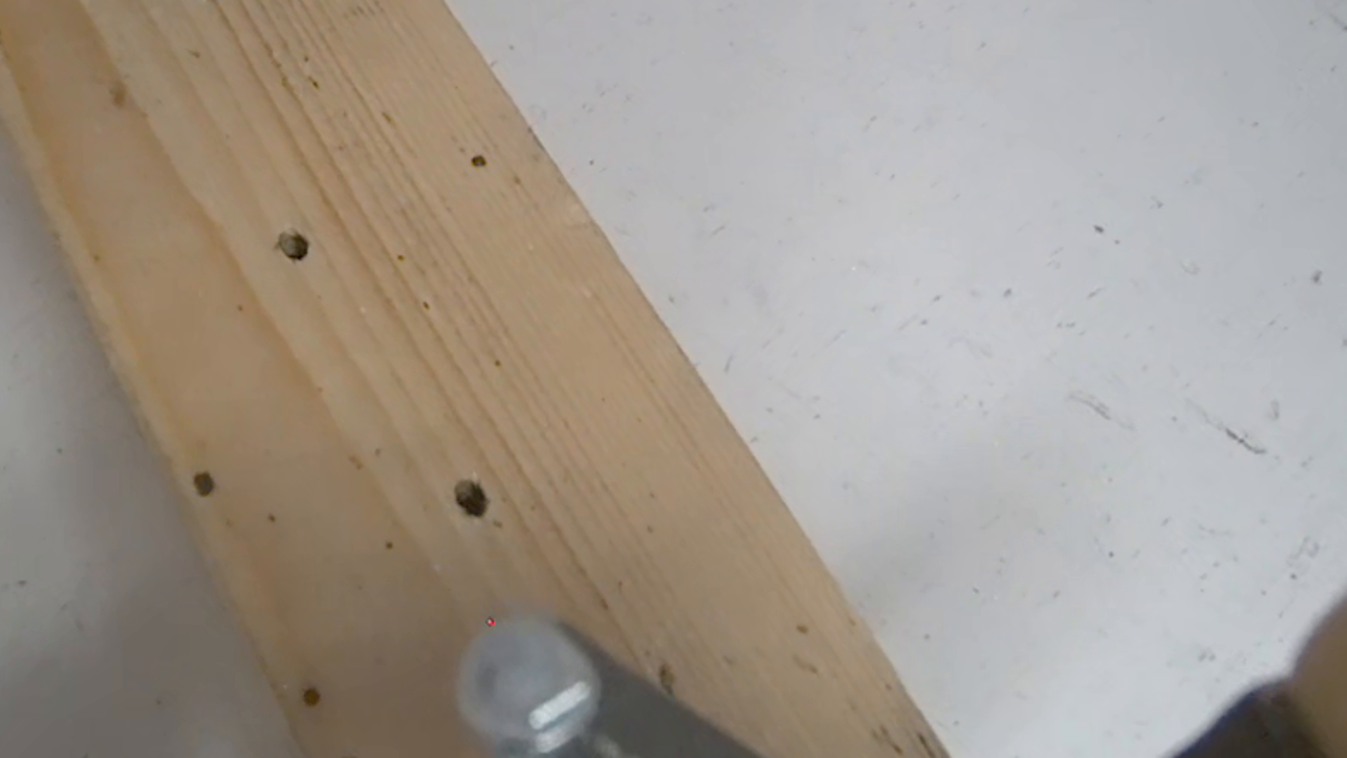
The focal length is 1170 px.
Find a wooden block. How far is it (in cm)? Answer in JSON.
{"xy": [434, 420], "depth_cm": 17.6}
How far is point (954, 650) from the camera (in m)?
0.21
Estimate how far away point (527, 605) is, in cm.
16.5
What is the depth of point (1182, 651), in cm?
21.7
